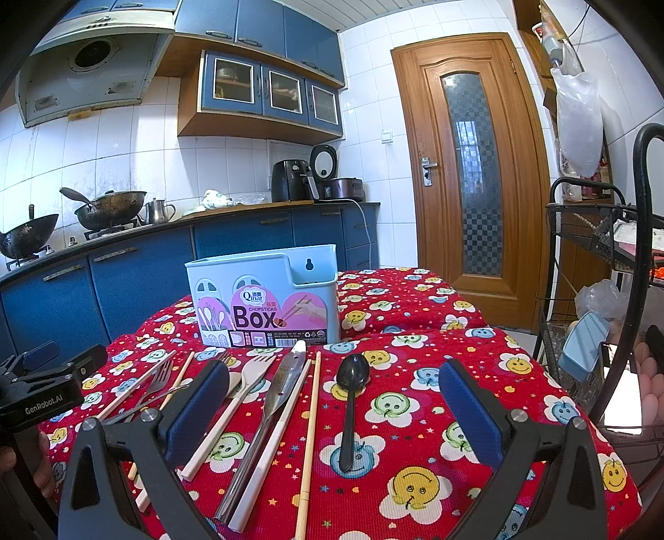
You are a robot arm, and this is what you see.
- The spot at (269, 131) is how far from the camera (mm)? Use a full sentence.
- The camera sees the spot at (269, 131) at a depth of 1329 mm.
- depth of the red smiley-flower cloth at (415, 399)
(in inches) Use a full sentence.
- The red smiley-flower cloth at (415, 399) sits 6.9 in from the camera.
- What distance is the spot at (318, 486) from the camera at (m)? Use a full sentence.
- The spot at (318, 486) lies at roughly 0.110 m from the camera.
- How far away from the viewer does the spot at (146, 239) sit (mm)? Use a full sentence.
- From the viewpoint of this photo, the spot at (146, 239) is 633 mm away.
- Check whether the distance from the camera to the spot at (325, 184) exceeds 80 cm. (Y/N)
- Y
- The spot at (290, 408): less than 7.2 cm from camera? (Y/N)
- N
